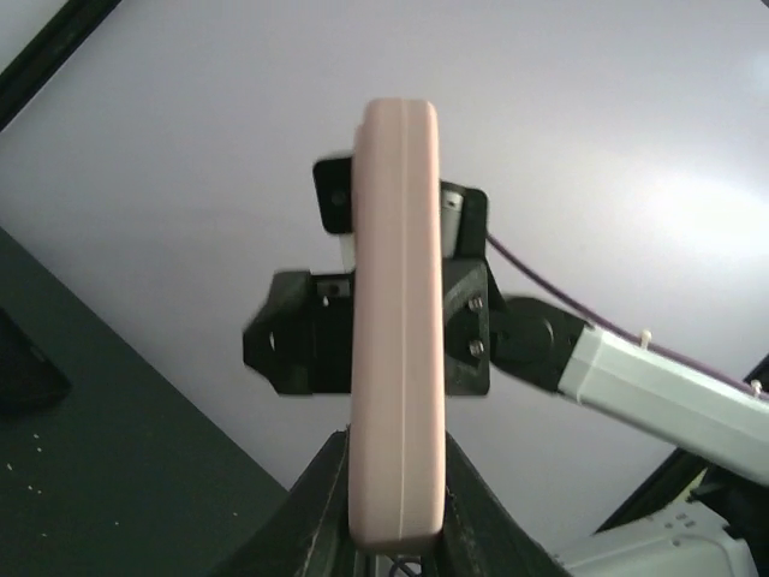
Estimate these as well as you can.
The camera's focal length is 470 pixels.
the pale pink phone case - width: 1.3cm
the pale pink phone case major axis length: 7.2cm
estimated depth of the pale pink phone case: 6.6cm
